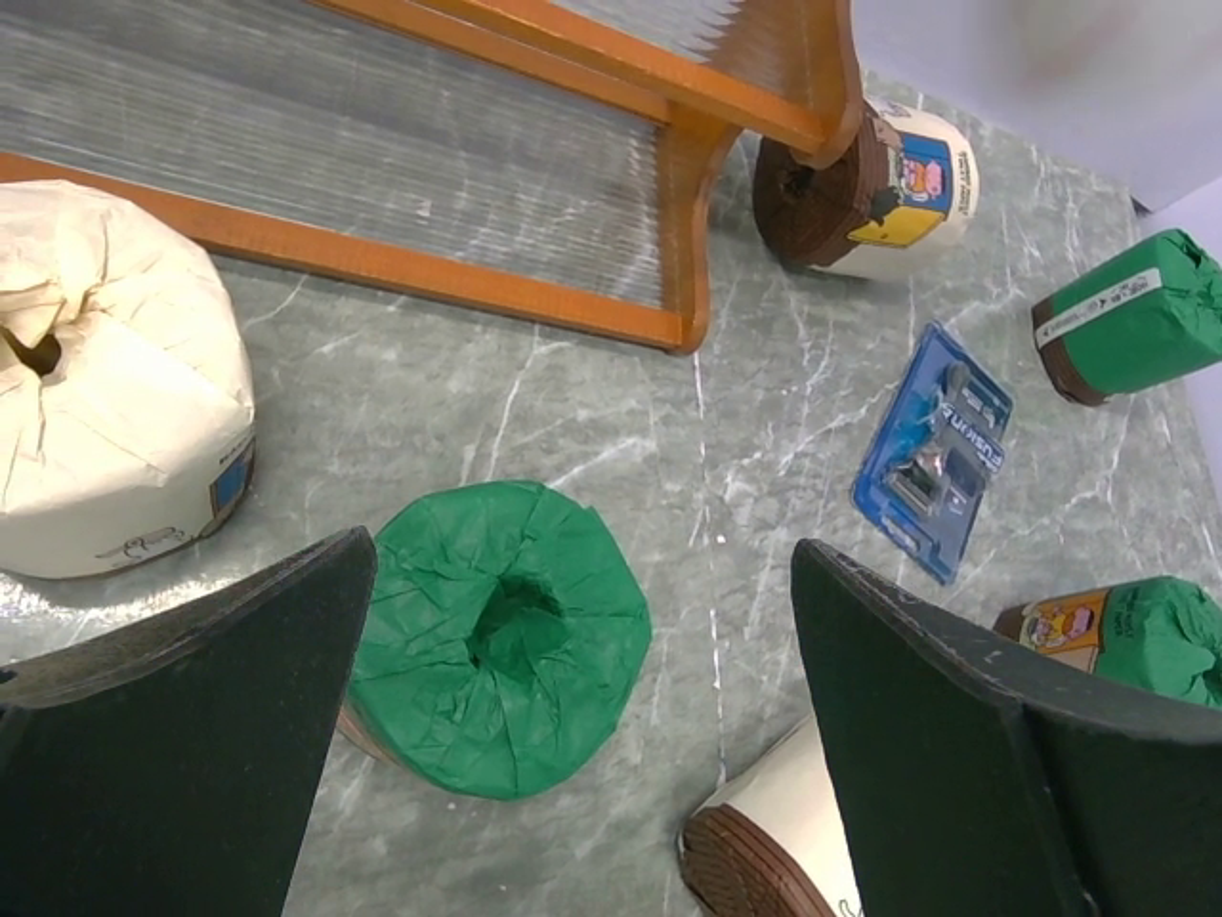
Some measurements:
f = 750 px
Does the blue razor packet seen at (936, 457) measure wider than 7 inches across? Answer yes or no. no
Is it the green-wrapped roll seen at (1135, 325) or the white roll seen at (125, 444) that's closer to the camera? the white roll
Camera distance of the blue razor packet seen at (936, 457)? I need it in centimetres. approx. 53.1 centimetres
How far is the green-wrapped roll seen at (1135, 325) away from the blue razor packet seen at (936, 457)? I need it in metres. approx. 0.218 metres
